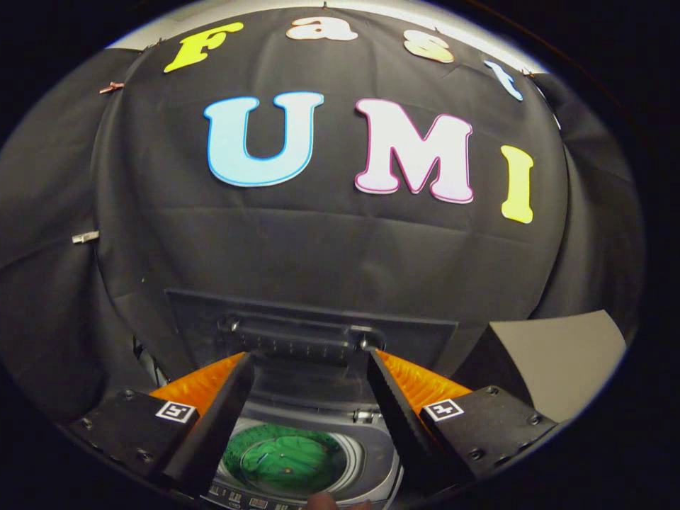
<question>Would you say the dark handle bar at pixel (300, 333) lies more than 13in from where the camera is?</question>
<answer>No.</answer>
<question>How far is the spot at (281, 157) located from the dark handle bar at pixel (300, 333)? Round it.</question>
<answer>19in.</answer>
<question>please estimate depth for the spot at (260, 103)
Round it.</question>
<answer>19in.</answer>
